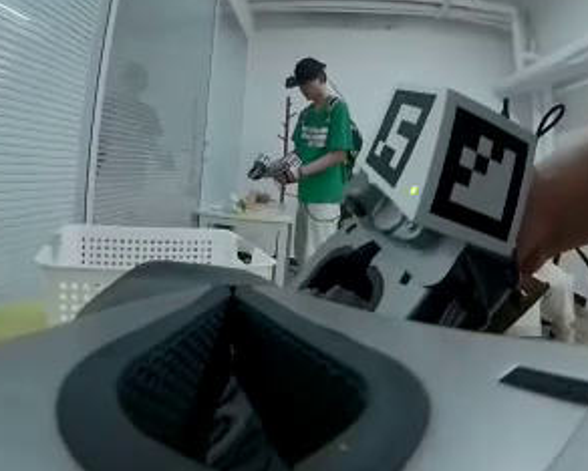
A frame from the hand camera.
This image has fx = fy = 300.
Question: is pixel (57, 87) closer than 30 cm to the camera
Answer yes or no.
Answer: No.

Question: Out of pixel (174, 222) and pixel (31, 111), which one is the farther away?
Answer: Pixel (174, 222).

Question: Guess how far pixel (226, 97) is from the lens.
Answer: 203 cm.

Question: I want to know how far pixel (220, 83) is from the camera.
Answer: 184 cm.

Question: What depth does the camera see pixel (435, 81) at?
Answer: 269 cm.

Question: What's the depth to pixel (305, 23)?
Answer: 257 cm.

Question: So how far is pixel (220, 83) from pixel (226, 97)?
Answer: 20 cm.

